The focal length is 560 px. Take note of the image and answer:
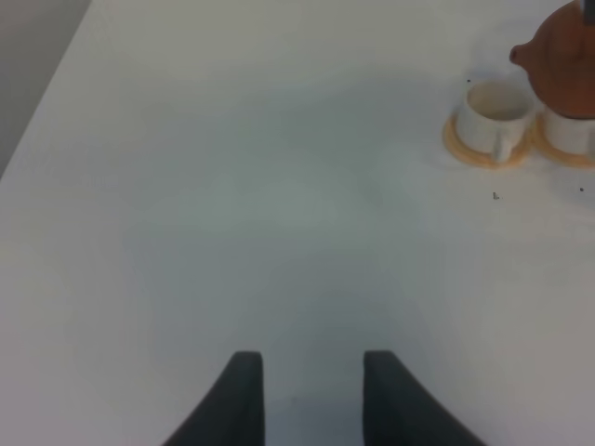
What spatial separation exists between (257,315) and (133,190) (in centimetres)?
13.9

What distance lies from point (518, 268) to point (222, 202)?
0.658 feet

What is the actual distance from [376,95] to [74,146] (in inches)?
9.34

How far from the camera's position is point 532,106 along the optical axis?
393mm

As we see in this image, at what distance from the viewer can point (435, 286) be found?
1.148ft

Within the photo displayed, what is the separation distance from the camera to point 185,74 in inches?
18.71

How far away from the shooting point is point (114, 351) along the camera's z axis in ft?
1.111

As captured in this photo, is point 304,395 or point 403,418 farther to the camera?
point 304,395

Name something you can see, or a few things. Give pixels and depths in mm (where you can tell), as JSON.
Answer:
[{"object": "teapot", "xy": [566, 58]}, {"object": "cups", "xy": [493, 115], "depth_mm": 414}, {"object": "thin orange saucer", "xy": [460, 150], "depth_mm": 409}]

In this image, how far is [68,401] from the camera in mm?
323

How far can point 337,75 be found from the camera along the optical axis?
46.3 centimetres

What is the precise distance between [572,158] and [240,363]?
355mm

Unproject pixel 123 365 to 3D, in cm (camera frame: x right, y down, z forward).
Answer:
(-10.5, 8.2, 33.3)

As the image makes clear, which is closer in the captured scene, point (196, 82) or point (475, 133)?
point (475, 133)

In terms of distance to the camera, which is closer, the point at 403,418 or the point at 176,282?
the point at 403,418

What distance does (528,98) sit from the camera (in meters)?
0.398

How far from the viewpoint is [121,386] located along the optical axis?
0.326 meters

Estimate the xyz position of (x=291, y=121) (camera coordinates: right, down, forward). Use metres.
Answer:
(-0.009, -0.082, 0.437)
